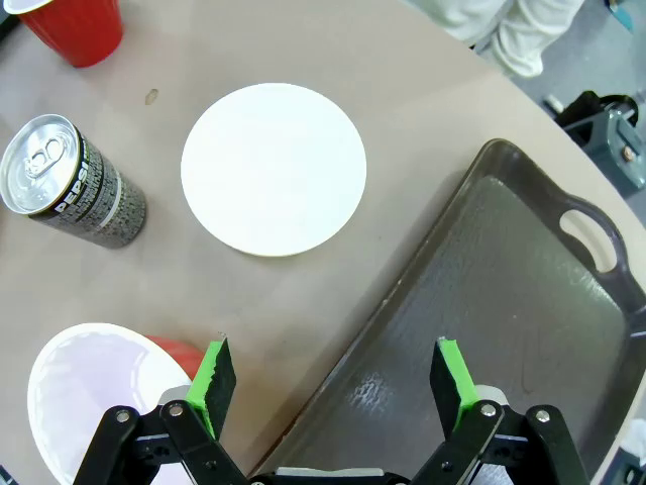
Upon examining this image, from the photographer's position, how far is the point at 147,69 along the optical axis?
10.22 inches

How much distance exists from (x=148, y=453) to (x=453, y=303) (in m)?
0.229

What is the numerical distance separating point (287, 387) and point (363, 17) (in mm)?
323

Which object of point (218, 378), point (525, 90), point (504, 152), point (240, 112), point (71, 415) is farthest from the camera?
point (525, 90)

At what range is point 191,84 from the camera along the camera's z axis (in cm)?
26.2

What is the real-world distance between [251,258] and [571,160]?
31.9 centimetres

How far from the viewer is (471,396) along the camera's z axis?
0.315 feet

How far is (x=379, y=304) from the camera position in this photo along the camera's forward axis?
23.2cm

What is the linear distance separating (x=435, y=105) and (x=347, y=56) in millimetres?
87

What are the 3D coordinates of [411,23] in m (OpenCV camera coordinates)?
(0.081, -0.220, 0.301)

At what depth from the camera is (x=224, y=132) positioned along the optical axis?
0.218 meters

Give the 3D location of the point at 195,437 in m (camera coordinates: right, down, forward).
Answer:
(-0.033, 0.046, 0.079)

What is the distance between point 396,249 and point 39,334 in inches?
11.22

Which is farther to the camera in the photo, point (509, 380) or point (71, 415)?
point (509, 380)

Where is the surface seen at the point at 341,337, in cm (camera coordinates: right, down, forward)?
(0.9, 6.0, 24.9)

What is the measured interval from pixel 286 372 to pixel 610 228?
0.986 ft

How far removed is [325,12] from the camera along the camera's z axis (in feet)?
0.952

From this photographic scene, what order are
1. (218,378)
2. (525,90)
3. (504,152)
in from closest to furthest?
(218,378)
(504,152)
(525,90)

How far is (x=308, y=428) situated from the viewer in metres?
0.232

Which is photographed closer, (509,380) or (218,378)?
(218,378)

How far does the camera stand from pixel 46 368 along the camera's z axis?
0.126m

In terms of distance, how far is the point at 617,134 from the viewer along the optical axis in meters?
0.959

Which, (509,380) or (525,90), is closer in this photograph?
(509,380)
